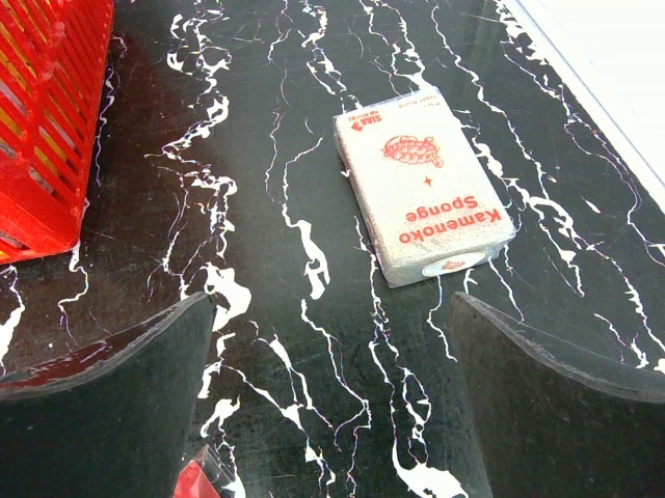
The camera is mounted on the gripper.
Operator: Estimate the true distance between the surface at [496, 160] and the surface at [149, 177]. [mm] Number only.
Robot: 230
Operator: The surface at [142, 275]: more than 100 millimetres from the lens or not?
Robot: Yes
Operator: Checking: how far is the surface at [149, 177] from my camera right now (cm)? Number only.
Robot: 27.3
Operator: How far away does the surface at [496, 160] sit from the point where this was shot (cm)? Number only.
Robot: 26.2
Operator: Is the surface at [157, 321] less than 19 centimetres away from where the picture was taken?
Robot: Yes
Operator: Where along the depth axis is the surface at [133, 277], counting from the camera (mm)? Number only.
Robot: 238
